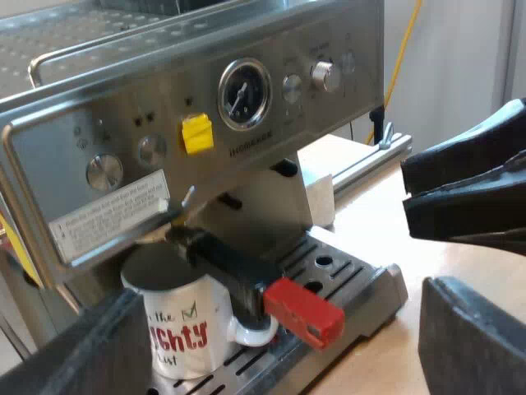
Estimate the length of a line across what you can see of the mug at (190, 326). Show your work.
Real size ≈ 11.3 cm
Opposite edges: (121, 276), (229, 355)
Size in the image = √((229 − 121)² + (355 − 276)²) = 134 px
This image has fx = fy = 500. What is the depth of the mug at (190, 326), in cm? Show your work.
Depth = focal length × real size / size in the image = 500 × 11.3 / 134 = 42.2 cm
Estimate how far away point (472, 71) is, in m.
1.32
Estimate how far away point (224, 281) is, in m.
0.31
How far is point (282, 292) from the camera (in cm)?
28.7
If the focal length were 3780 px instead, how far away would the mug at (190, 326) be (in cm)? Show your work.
Depth = focal length × real size / size in the image = 3780 × 11.3 / 134 = 318.8 cm
